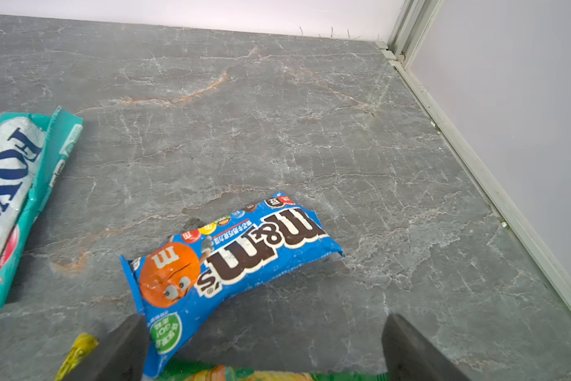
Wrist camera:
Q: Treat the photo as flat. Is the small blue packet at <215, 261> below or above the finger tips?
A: above
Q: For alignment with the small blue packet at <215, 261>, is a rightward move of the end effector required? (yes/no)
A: no
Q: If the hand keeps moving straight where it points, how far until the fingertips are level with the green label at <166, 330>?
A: roughly 2.0 centimetres
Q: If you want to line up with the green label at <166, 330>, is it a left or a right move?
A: left
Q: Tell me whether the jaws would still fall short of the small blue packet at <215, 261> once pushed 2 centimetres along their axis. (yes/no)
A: yes
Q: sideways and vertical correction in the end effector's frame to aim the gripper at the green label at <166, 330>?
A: left 4.3 centimetres / down 2.8 centimetres
